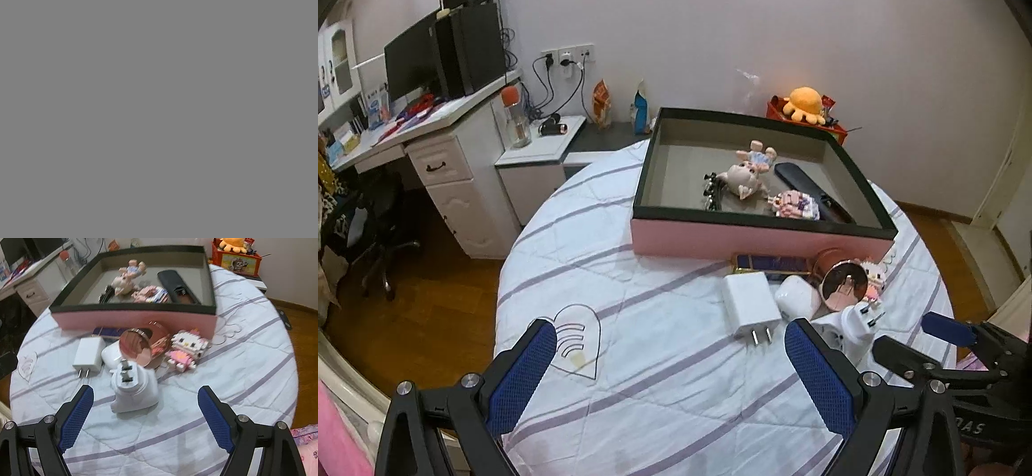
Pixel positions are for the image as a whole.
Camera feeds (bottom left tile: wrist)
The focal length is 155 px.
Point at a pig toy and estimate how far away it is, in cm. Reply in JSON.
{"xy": [124, 281], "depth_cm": 27.4}
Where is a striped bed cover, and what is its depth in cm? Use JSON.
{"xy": [173, 438], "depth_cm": 14.3}
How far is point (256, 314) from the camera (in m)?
0.217
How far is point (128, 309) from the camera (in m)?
0.204
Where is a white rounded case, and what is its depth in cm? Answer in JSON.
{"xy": [111, 355], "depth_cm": 20.5}
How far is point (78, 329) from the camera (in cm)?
27.0
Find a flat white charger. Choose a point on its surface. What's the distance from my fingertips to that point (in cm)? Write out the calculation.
Where the fingertips would meet: at (146, 389), depth ≈ 12.9 cm
Flat white charger: at (89, 355), depth ≈ 21.0 cm
Ahead = object depth − fingertip depth = 21.0 − 12.9 = 8.1 cm
Right of the fingertips ≈ -8.0 cm
Down from the fingertips ≈ -2.6 cm
Distance = √(ahead² + right² + down²) = √(8.1² + (-8.0)² + (-2.6)²) = 11.7 cm
